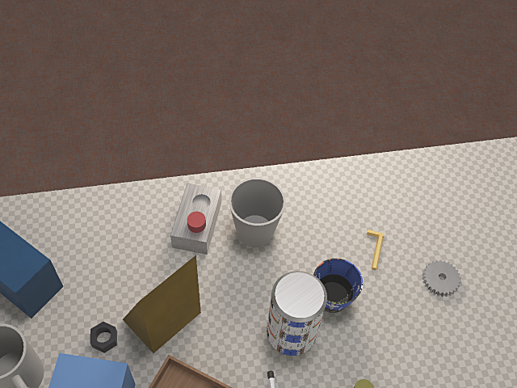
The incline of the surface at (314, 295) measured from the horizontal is 0 deg.
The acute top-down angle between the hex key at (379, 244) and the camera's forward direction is 12 deg.
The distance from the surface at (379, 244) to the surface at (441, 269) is 9 centimetres.
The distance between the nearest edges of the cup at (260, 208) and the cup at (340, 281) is 8 centimetres.
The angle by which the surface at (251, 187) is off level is 82 deg.
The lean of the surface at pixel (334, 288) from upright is 90 deg.
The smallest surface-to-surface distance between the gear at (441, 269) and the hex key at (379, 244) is 6 centimetres.
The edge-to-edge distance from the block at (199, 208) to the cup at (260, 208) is 3 centimetres.
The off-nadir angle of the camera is 33 deg.
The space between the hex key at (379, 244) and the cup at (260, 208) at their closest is 13 centimetres.
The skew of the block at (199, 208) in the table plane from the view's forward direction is 8 deg.
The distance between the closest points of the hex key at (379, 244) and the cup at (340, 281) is 5 centimetres.
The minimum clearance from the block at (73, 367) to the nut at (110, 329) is 3 centimetres.
